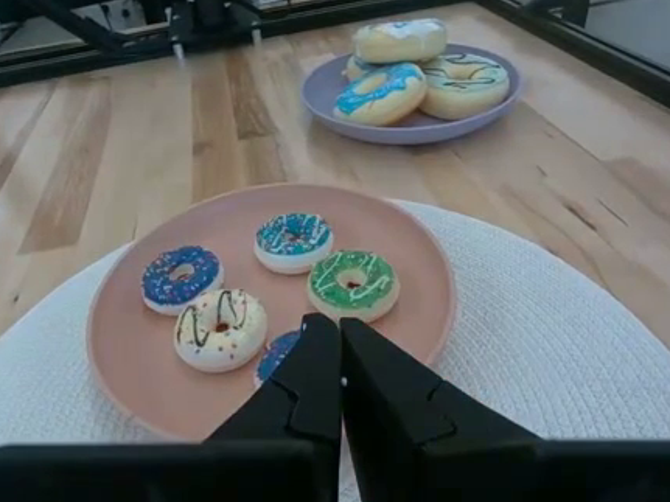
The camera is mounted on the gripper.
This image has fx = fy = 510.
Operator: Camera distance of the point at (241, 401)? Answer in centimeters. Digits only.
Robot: 24.0
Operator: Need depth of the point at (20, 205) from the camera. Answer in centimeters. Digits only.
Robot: 40.0
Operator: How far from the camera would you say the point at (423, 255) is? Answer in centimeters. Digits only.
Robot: 28.4
